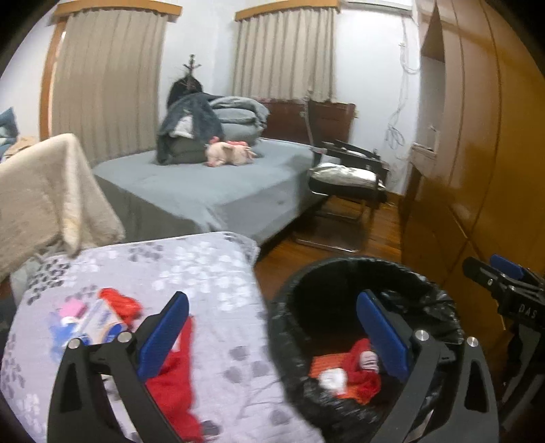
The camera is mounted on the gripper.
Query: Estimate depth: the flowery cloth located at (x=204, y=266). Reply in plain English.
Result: The flowery cloth located at (x=204, y=266) appears at a camera distance of 38.1 centimeters.
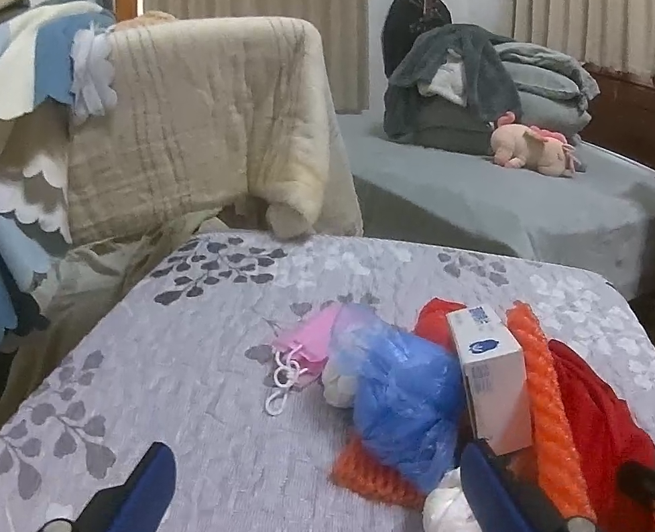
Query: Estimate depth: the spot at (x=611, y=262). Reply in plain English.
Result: The spot at (x=611, y=262) appears at a camera distance of 94.3 centimeters.
